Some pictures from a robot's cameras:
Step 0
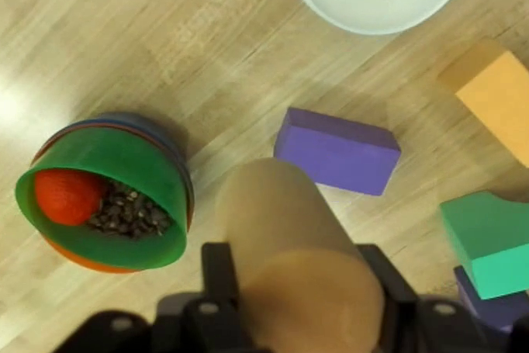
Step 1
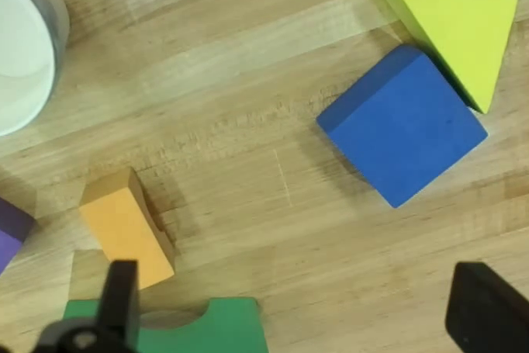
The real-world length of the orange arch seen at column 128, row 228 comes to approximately 0.083 metres.
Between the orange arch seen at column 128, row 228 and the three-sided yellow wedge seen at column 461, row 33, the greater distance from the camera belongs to the orange arch.
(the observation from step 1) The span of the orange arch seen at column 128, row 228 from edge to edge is 0.045 metres.
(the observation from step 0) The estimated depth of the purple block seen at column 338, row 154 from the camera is 0.380 metres.
